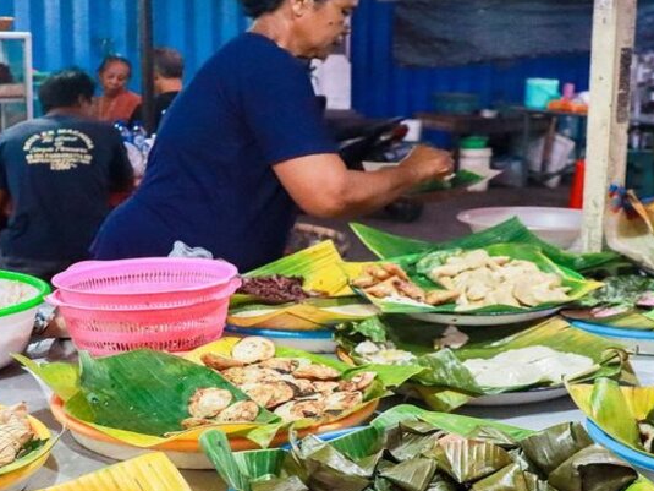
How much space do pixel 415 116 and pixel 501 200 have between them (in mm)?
1613

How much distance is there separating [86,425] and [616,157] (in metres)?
1.96

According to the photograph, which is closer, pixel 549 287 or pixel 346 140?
pixel 549 287

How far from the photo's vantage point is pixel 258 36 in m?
3.03

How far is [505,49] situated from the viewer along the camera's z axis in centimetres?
1105

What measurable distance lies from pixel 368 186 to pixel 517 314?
0.60m

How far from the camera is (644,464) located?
1.75m

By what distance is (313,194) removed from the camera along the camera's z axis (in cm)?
292

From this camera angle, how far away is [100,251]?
3.30 m

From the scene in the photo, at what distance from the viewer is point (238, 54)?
2.99 m

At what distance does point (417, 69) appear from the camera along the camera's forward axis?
11231 mm

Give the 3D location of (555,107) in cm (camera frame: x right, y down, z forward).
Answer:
(229, -138, 1100)

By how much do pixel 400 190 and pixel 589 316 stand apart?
0.69m

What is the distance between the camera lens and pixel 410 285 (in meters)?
2.82

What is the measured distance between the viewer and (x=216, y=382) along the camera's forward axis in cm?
204

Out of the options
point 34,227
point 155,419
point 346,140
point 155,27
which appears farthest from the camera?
point 155,27

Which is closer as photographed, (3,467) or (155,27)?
(3,467)

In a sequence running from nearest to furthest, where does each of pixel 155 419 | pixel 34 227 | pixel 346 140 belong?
pixel 155 419 < pixel 34 227 < pixel 346 140

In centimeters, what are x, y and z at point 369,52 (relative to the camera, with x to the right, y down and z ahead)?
(44, -195, 1120)

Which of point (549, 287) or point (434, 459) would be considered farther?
point (549, 287)

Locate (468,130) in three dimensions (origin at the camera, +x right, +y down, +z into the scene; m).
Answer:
(1.42, -1.14, 10.97)

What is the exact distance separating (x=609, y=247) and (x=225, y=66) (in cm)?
128

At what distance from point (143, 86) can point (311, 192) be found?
4.61m
